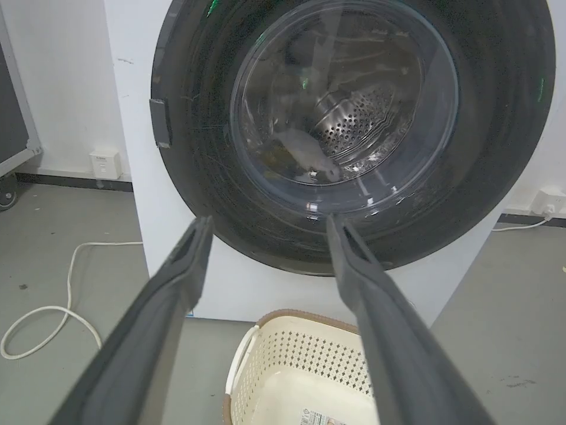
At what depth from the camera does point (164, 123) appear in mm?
363

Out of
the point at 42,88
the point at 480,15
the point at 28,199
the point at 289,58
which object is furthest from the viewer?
the point at 28,199

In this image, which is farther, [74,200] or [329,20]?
[74,200]

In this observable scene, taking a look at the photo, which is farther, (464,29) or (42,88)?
(42,88)

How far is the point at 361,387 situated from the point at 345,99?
0.52m

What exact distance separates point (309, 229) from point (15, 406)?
1.996 feet

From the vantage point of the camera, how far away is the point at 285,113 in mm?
433

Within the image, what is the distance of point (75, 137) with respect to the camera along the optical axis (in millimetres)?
979

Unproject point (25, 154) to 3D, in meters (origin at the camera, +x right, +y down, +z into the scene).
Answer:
(-0.894, -0.199, 0.936)

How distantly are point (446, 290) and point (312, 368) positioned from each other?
309 millimetres

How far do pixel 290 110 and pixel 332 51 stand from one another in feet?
0.32

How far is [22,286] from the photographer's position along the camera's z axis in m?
0.69

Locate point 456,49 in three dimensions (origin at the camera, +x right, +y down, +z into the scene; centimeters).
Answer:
(20.7, -19.4, 33.7)

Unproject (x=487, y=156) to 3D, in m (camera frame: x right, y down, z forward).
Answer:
(0.266, -0.073, 0.377)

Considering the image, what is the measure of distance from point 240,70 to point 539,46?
1.114 feet

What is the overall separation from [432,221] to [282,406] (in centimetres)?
42.0

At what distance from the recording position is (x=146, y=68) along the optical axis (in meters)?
0.35

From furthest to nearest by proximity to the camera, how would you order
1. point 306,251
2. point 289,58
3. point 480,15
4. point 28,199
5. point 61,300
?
1. point 28,199
2. point 61,300
3. point 306,251
4. point 289,58
5. point 480,15

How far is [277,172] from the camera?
1.574 feet

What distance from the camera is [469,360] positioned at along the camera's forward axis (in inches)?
25.80

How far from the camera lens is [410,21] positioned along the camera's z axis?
12.97 inches

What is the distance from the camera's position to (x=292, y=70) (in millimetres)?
393

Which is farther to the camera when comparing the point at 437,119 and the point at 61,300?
the point at 61,300
